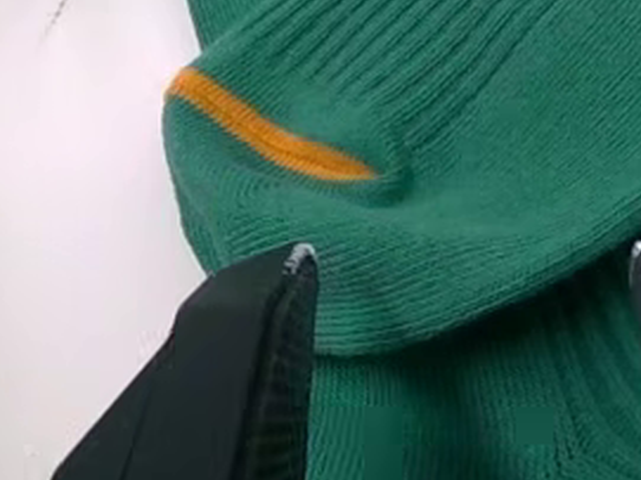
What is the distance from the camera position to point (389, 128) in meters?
0.13

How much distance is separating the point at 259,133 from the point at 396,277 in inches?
1.38

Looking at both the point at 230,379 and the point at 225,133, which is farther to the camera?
the point at 225,133

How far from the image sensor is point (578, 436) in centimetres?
10.6

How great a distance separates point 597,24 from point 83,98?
0.327ft

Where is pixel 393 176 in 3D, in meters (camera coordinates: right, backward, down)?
(0.010, -0.125, -0.009)

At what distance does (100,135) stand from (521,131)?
85 mm

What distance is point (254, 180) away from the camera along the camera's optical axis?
13.1cm

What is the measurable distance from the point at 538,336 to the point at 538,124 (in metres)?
0.03

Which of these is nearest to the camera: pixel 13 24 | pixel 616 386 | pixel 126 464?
pixel 126 464

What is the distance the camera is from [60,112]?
0.596ft

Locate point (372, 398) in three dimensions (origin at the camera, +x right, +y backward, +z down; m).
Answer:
(0.006, -0.112, 0.019)

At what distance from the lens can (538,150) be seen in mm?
120

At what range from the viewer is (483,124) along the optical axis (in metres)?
0.13

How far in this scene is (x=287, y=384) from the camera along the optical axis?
7.9cm

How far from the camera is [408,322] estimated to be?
110 mm

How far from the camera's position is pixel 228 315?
79 mm

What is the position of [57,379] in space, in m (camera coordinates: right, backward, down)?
(-0.042, -0.154, 0.022)

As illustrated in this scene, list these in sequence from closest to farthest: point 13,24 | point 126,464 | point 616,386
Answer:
point 126,464, point 616,386, point 13,24

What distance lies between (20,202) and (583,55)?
10.5 centimetres

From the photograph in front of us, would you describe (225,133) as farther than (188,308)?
Yes

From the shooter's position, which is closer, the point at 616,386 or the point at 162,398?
the point at 162,398

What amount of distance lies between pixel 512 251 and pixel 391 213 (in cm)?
1.9
